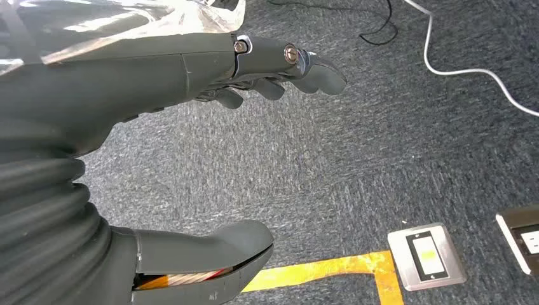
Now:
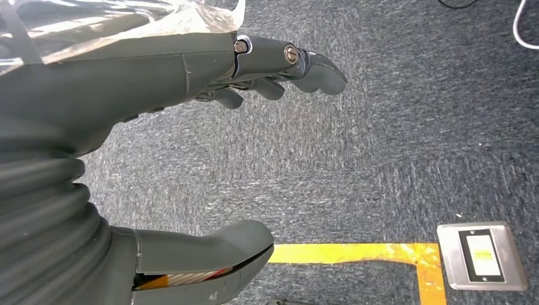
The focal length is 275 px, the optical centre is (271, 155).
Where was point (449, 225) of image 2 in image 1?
[397, 232]
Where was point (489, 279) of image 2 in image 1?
[435, 276]
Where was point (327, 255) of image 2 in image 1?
[293, 277]
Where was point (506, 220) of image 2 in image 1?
[442, 221]
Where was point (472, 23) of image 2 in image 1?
[393, 55]
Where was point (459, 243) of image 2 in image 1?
[408, 247]
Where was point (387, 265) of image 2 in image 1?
[348, 278]
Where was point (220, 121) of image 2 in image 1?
[180, 158]
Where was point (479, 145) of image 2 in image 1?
[412, 157]
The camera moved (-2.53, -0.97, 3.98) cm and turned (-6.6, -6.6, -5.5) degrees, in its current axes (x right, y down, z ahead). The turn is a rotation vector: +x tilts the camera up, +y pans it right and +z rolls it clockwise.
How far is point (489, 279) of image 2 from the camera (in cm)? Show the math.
Match in image 1: (435, 276)
Lens distortion: small
Corrected for the turn = (435, 276) rotated by (6.6, 6.6, 5.5) degrees = (460, 264)
Parallax in x = 460 - 489 = -29 px
Pixels from centre = 460 - 271 = 189 px
Depth = (focal length × move right - pixels from centre × move ahead) / parallax = (275 × (-2.53) - 189 × 3.98) / (-29) = (-695.75 - 752.22) / (-29) = -1447.97 / (-29) = 49.9 cm
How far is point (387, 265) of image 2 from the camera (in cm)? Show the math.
Match in image 1: (348, 278)
Lens distortion: small
Corrected for the turn = (348, 278) rotated by (6.6, 6.6, 5.5) degrees = (368, 254)
Parallax in x = 368 - 387 = -19 px
Pixels from centre = 368 - 271 = 97 px
Depth = (focal length × move right - pixels from centre × move ahead) / parallax = (275 × (-2.53) - 97 × 3.98) / (-19) = (-695.75 - 386.06) / (-19) = -1081.81 / (-19) = 56.9 cm
